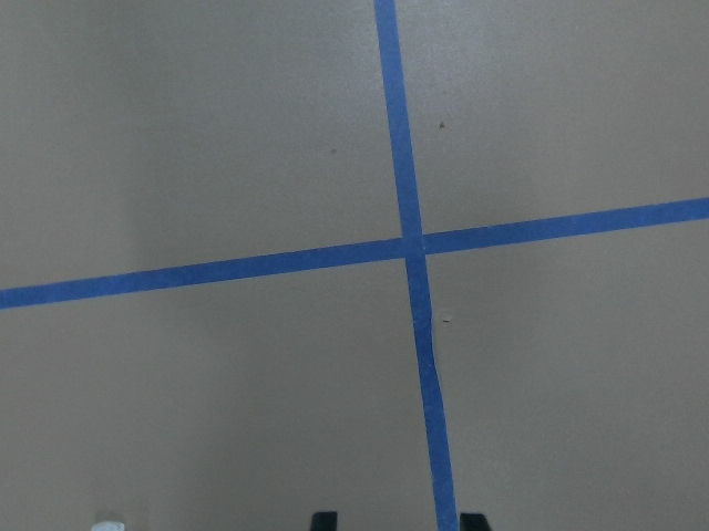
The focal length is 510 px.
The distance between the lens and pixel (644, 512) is 0.249 m.
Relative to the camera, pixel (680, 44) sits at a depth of 0.249 m.
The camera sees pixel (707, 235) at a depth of 0.248 m.
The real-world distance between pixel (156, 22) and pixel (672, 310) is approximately 0.295 m.
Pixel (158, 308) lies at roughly 0.260 m from the camera.
